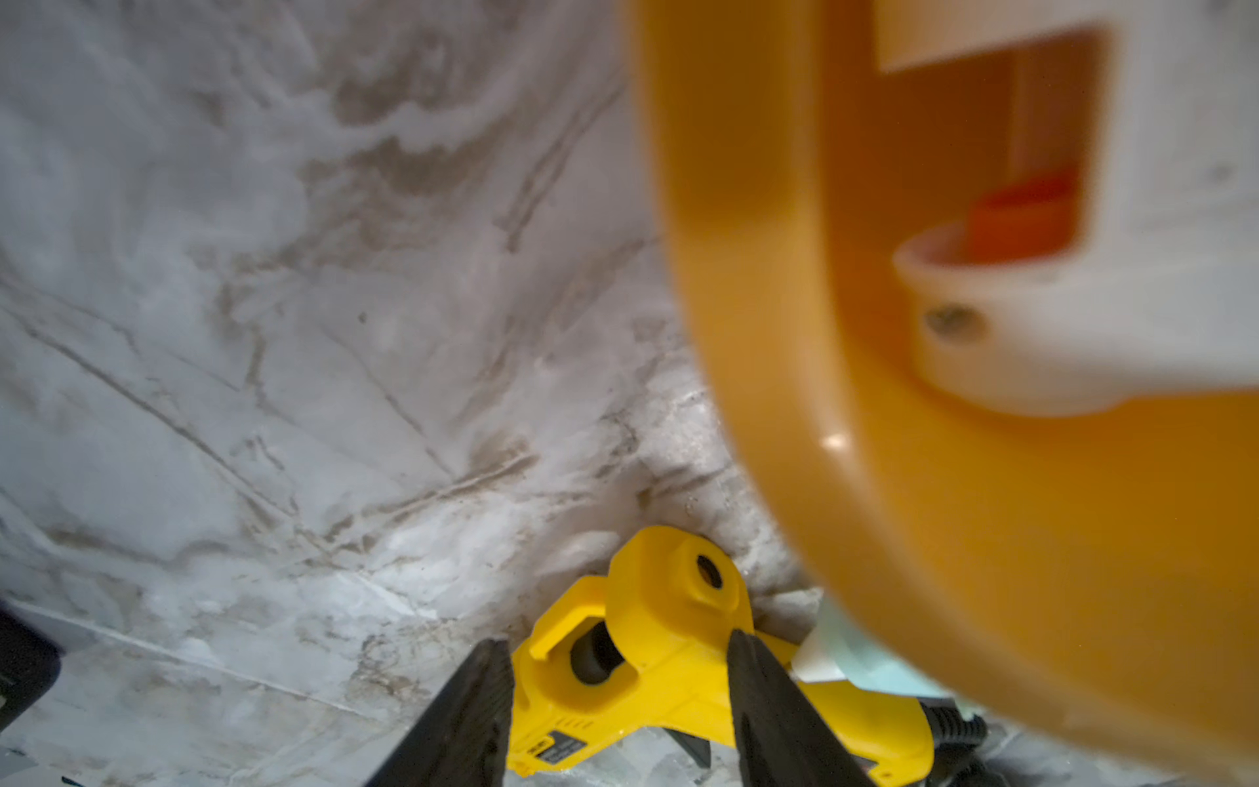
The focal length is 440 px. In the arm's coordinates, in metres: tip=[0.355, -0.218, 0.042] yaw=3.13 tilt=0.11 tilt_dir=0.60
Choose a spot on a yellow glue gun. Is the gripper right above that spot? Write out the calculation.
Yellow glue gun: at (636, 613)
Where the gripper would land: (623, 646)
Gap right in the image ~ 0.003 m
Gap up in the image ~ 0.007 m
Image right, in the arm's axes = (cos(yaw), sin(yaw)) = (cos(3.13), sin(3.13)) = (-1.000, 0.012)
Image up, in the arm's axes = (-sin(yaw), cos(yaw)) = (-0.012, -1.000)
Move = gap right * image right + gap up * image up = 0.003 * (-1.000, 0.012) + 0.007 * (-0.012, -1.000) = (-0.003, -0.007) m
Target = tip + move = (0.355, -0.218) + (-0.003, -0.007) = (0.352, -0.225) m
Length of the move = sqrt((-0.003)**2 + (-0.007)**2) = 0.008 m
Lined up (within 0.02 m)? 0.008 < 0.02, so yes
